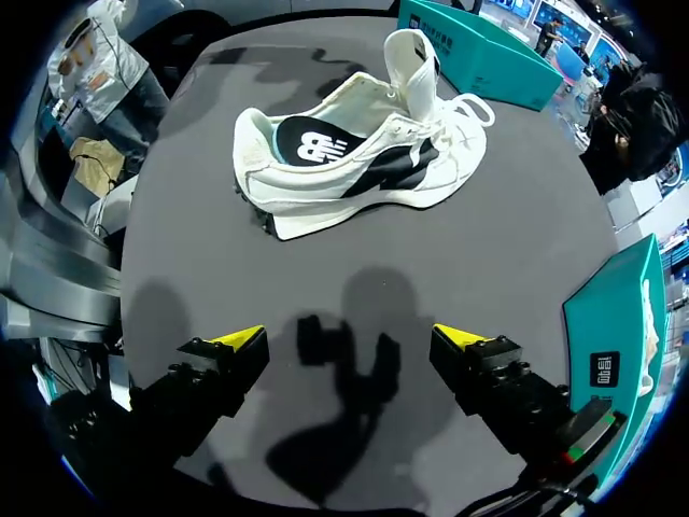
* **pixel (370,297) to pixel (536,294) straight line (inches):** 8.6
* **camera depth of pixel (370,297) (inches):** 8.4
* **depth of pixel (457,236) (inches):** 9.3
* **pixel (303,257) z distance from camera (inches):** 8.8
* **pixel (536,294) camera depth (inches):** 8.4
* **pixel (447,186) camera distance (inches):** 8.8
